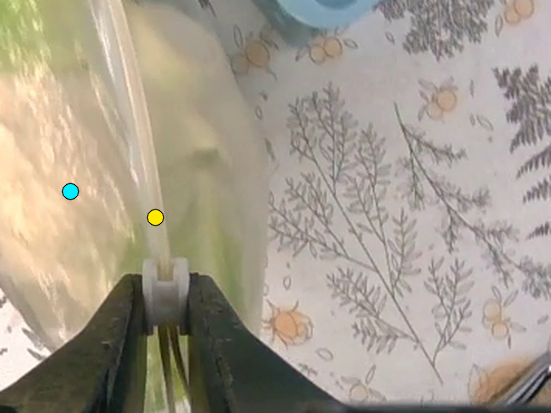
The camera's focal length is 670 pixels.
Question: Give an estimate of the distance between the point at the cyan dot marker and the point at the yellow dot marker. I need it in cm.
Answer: 3.1 cm

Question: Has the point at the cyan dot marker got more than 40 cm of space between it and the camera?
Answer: nope

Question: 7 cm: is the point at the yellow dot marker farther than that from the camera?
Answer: yep

